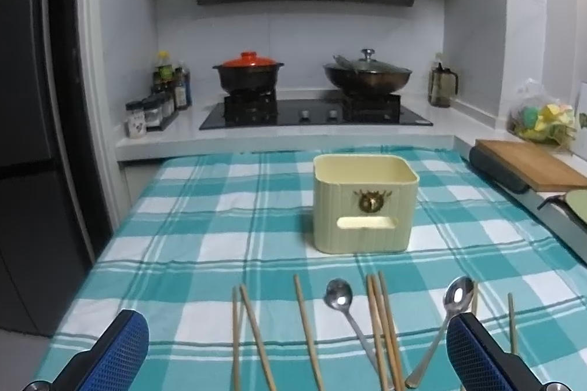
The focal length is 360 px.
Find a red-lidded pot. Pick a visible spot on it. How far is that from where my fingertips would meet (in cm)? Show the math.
Where the fingertips would meet: pixel (294, 306), depth ~ 13.1 cm
Red-lidded pot: pixel (251, 73), depth ~ 111.6 cm
Forward = object depth - fingertip depth = 111.6 - 13.1 = 98.5 cm
Right of the fingertips ~ -14.4 cm
Down from the fingertips ~ -49.4 cm
Distance = sqrt(forward**2 + right**2 + down**2) = sqrt(98.5**2 + (-14.4)**2 + (-49.4)**2) = 111.1 cm
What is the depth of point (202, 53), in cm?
136.6
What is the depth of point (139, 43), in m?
1.11
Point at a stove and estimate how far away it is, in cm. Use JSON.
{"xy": [261, 110], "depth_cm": 116.6}
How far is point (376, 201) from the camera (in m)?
0.52
